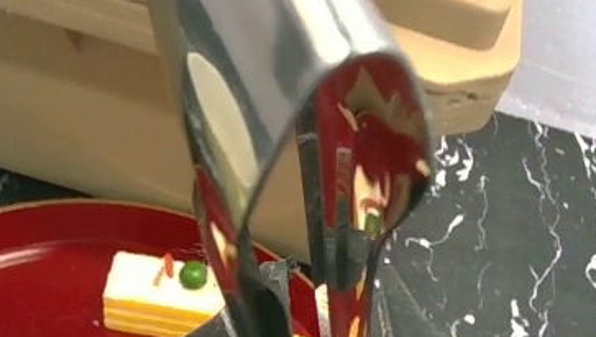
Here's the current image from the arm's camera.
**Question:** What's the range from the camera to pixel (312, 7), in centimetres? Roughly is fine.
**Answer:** About 7 cm

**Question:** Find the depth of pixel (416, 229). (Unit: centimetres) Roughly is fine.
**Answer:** About 46 cm

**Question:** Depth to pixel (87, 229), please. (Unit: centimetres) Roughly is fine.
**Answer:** About 40 cm

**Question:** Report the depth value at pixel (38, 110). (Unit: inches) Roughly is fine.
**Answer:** About 15 in

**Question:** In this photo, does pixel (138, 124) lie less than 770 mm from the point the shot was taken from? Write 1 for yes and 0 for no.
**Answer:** 1

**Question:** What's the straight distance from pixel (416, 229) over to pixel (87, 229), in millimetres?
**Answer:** About 200 mm

